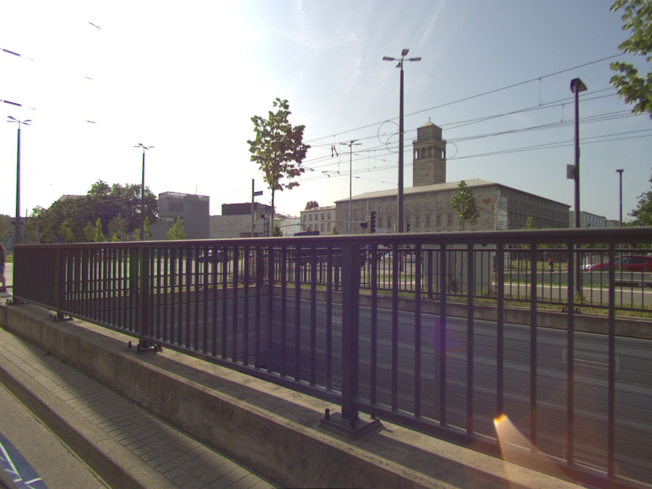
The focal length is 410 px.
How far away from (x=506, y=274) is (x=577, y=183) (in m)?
8.49

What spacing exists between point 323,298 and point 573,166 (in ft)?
20.2

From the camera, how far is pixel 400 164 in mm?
28013

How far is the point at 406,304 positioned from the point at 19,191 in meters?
47.5

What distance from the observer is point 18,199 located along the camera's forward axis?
41514 millimetres

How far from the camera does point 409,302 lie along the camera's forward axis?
825 cm

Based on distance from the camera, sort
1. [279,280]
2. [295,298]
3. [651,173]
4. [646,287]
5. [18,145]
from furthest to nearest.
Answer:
[18,145]
[651,173]
[646,287]
[279,280]
[295,298]

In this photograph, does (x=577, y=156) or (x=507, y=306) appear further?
(x=577, y=156)

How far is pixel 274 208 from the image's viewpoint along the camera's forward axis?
13160mm

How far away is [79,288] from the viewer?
4.82m

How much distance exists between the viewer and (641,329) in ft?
19.2

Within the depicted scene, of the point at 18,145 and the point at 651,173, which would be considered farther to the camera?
the point at 18,145

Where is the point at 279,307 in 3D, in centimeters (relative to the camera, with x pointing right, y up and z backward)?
(-122, -161, -1066)

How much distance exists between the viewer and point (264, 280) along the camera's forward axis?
1286 cm

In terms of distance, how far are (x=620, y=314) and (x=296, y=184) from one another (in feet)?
29.6

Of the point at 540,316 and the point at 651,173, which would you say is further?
the point at 651,173

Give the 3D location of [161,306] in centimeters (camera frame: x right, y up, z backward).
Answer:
(-355, -130, -877)

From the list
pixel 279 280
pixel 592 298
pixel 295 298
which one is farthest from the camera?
pixel 279 280

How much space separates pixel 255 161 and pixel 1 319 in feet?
24.4

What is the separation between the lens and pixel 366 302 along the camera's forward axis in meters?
8.98

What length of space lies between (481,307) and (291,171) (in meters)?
7.48

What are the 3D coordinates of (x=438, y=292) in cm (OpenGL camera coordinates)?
(273, -114, -990)

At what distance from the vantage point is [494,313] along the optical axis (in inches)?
286
